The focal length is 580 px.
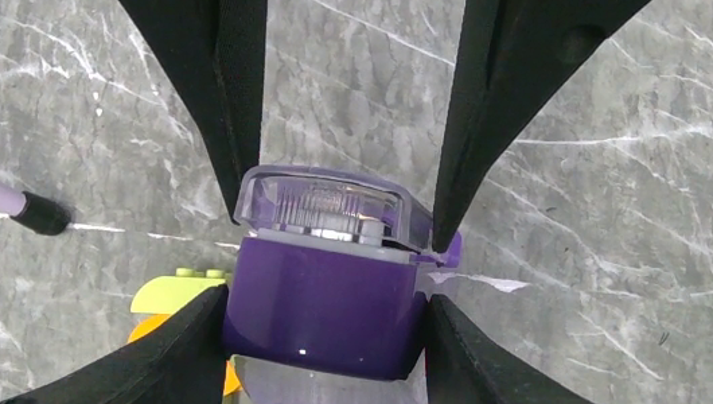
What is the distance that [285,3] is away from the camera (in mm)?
356

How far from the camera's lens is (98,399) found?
77 millimetres

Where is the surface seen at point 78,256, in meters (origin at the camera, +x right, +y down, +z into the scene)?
(-0.158, 0.031, 0.329)

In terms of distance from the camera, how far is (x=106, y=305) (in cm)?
32.1

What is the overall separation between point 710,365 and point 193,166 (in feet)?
0.984

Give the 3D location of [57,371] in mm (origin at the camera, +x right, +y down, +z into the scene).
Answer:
(-166, 93, 314)

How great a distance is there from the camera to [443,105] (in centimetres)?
33.5

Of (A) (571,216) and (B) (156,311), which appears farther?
(A) (571,216)

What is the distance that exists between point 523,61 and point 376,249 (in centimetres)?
4.7

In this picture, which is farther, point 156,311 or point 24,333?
point 24,333

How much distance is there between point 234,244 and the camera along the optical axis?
32.4cm

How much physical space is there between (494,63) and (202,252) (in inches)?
9.81

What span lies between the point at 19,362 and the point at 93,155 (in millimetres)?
124

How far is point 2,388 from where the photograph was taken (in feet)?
1.030

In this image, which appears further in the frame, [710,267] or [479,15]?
[710,267]

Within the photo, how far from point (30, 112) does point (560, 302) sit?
326 millimetres

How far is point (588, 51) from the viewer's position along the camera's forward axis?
104mm

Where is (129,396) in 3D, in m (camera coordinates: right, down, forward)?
(-0.031, 0.027, 0.079)

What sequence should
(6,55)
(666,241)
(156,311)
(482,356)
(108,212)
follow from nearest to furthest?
(482,356)
(156,311)
(666,241)
(108,212)
(6,55)

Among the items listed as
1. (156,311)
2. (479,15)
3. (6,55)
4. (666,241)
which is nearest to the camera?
(479,15)

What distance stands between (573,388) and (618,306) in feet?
0.162

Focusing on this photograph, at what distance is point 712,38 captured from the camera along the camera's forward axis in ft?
1.094

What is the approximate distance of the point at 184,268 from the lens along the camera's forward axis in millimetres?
294
